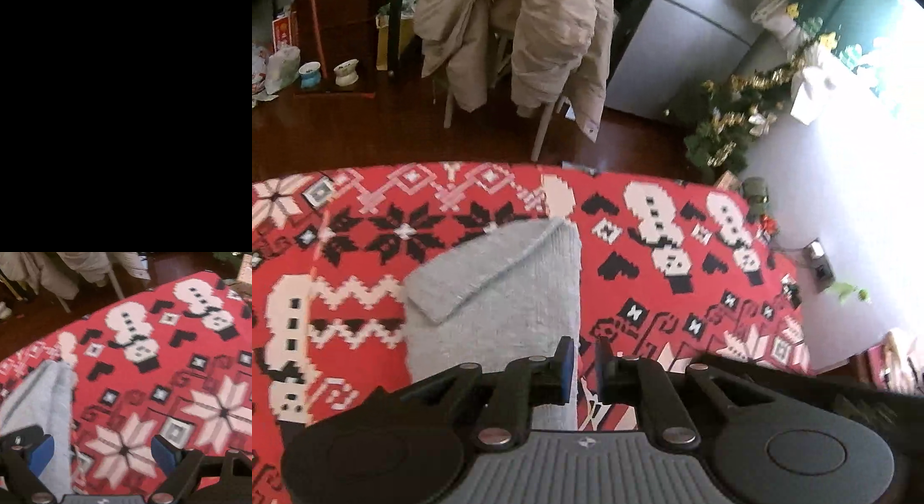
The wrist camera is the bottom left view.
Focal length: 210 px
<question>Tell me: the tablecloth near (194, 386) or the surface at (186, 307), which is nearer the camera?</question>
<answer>the tablecloth near (194, 386)</answer>
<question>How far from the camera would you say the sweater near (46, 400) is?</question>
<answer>265 millimeters</answer>
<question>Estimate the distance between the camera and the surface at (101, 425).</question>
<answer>264 millimeters</answer>
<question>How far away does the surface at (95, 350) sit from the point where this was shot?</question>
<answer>325 millimeters</answer>
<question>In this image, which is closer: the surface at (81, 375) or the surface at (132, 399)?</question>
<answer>the surface at (132, 399)</answer>
